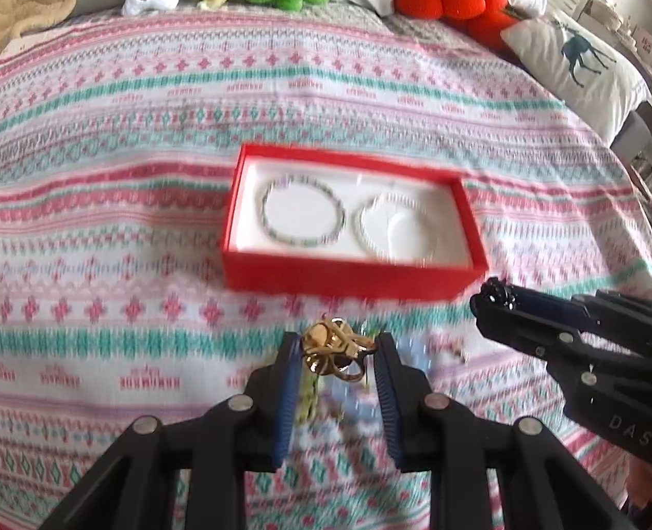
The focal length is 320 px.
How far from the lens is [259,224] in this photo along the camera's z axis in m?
0.205

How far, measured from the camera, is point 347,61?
0.358 m

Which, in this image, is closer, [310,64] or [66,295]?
[66,295]

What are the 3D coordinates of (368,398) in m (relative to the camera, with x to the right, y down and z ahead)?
(0.028, 0.089, 0.199)

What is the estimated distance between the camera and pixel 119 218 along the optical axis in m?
0.205

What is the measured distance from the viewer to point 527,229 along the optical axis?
1.026ft

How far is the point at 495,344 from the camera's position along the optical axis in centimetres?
23.6

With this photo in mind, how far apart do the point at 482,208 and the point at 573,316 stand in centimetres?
19.7

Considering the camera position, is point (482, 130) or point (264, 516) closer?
point (264, 516)

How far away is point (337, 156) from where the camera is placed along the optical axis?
227 millimetres

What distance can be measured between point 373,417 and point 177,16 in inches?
20.71

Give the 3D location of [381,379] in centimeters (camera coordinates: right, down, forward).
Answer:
(1.8, 3.8, 9.9)

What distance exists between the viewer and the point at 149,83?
28.6 centimetres

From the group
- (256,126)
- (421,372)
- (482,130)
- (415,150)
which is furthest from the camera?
(482,130)

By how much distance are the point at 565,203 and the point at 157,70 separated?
0.574 metres

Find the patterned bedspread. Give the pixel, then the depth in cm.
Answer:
[92, 249], 18.6 cm

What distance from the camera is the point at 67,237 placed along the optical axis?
185mm

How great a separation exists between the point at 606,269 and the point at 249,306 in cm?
46.3

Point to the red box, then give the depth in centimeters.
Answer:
(349,280), 20.5 centimeters
